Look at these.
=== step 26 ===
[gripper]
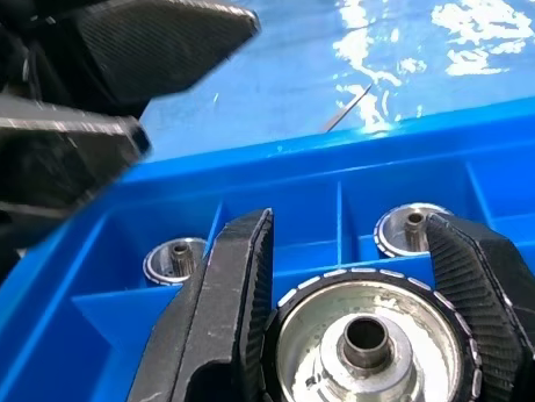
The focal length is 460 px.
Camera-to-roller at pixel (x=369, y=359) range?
6.6 centimeters
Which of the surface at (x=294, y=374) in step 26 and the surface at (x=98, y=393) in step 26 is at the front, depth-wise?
the surface at (x=294, y=374) in step 26
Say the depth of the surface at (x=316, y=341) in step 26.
7.7 centimeters
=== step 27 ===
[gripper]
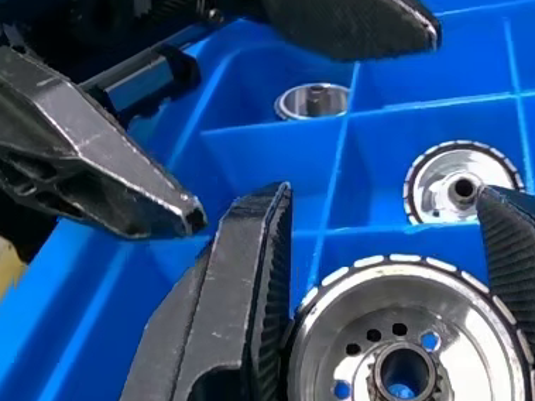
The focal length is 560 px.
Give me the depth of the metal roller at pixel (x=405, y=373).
8.0 centimeters
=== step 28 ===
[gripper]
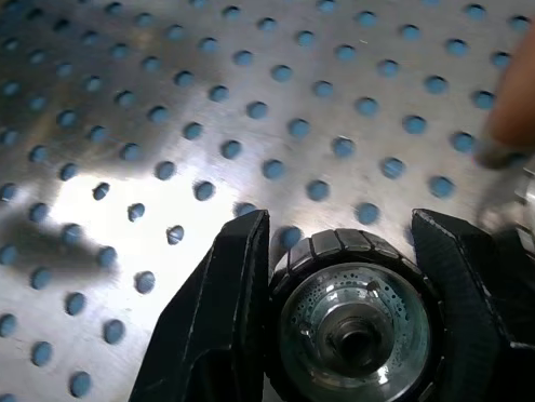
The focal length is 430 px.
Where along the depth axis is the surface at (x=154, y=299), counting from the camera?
12.3 centimeters
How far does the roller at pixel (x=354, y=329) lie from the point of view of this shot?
7.7 centimeters
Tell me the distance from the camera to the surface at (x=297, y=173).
12.8 centimeters
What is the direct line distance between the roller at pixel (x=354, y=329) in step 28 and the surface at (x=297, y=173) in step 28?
6.0 centimeters
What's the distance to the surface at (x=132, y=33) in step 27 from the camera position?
14.0 centimeters
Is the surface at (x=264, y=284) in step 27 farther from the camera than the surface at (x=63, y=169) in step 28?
no
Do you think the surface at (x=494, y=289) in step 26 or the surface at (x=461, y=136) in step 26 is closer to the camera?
the surface at (x=494, y=289) in step 26
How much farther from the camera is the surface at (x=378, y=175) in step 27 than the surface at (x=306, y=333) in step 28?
10.4 centimeters
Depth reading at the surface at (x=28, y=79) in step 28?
16.3 centimeters
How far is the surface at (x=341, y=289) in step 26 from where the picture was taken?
8.4 centimeters
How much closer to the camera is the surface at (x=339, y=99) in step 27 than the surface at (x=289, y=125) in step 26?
11.3 centimeters
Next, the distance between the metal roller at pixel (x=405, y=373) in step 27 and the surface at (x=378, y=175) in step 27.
11.3 centimeters
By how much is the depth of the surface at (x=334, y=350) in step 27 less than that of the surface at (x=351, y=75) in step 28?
5.1 centimeters
